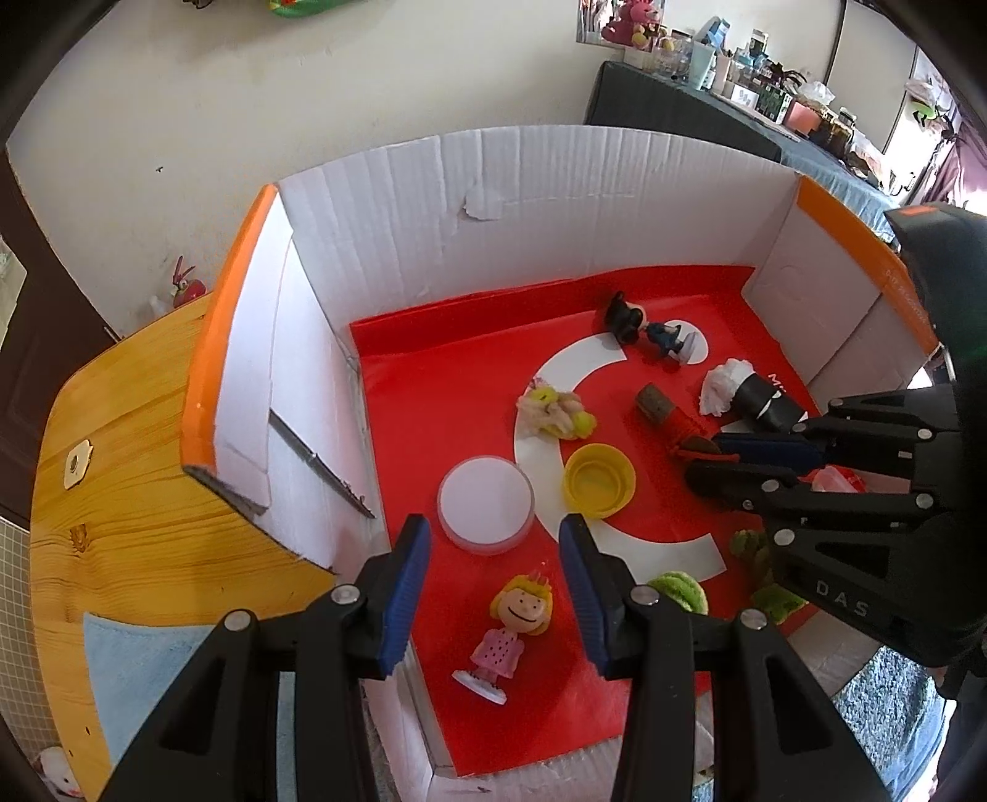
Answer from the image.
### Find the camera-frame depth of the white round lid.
143 millimetres.

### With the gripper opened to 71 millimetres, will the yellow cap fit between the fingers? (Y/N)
Y.

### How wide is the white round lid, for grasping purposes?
37 millimetres.

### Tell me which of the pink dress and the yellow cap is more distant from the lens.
The yellow cap.

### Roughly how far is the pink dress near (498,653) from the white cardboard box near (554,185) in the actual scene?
182 millimetres.

